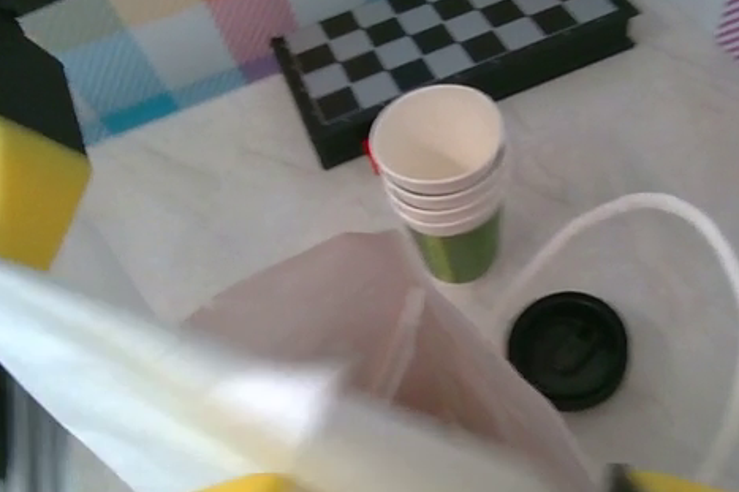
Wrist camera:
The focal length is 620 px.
**Edge to edge, how wide is the takeout coffee, in inches?**
To fit around the takeout coffee, the fingers should spread 3.1 in.

**Checking: how far is the takeout coffee seen at [456, 189] from the checkerboard seen at [464, 41], in inches?**
The real-world distance between the takeout coffee and the checkerboard is approximately 11.9 in.

